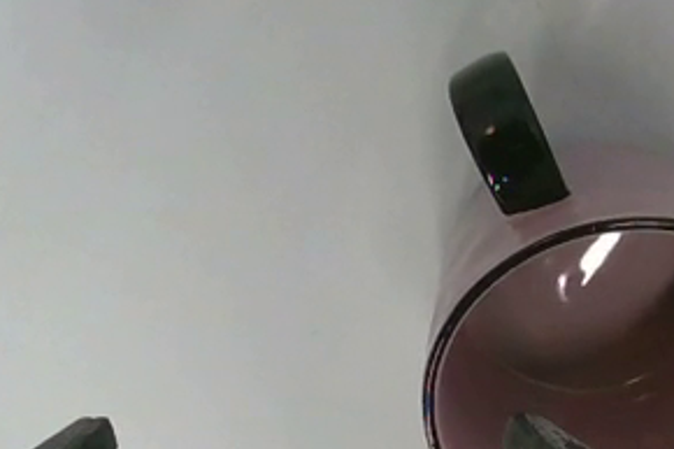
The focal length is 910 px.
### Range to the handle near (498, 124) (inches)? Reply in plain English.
The camera sees the handle near (498, 124) at a depth of 7.4in.

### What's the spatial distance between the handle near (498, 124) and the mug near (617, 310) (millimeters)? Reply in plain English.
The straight-line distance between the handle near (498, 124) and the mug near (617, 310) is 106mm.

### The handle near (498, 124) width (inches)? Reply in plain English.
Width-wise, the handle near (498, 124) comes in at 0.6in.

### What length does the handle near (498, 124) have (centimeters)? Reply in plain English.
In the real world, the longest dimension of the handle near (498, 124) is about 3.4cm.

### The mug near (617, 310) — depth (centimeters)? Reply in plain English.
Along the camera's viewing axis, the mug near (617, 310) is 27.2cm out.

